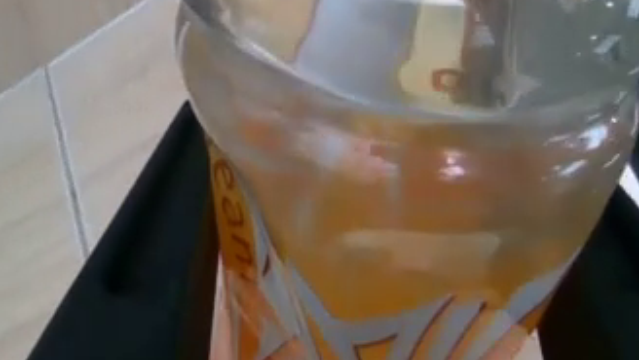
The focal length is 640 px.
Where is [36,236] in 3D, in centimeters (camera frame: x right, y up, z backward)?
(-17.7, -3.5, -40.4)

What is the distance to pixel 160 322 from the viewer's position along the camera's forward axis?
0.08 metres

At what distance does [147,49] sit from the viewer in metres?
0.38

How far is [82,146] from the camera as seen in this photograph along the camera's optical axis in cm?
39.4

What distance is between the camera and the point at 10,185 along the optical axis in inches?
16.50

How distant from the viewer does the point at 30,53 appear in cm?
113.8

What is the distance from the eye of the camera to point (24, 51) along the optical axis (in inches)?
45.28

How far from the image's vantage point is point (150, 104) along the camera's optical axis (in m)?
0.37

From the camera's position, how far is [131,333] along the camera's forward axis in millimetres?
76

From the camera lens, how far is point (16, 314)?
40.4 cm
